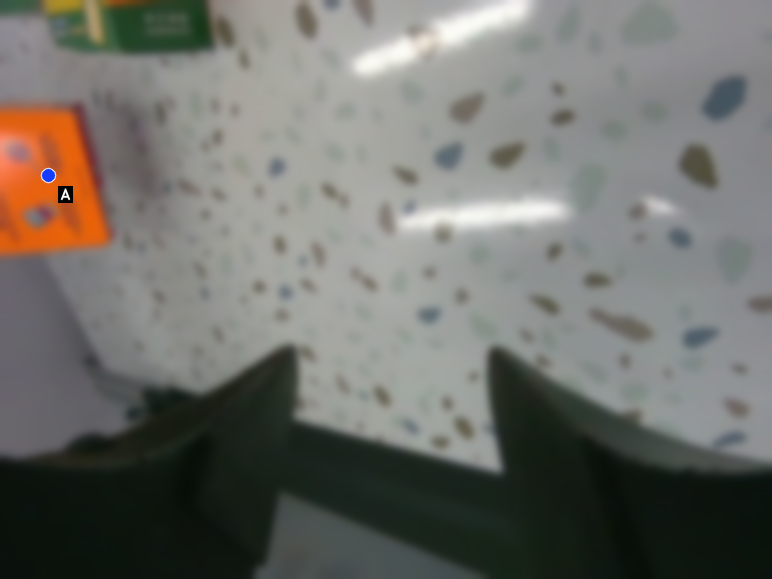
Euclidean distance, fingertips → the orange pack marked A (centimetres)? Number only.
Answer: 33.2
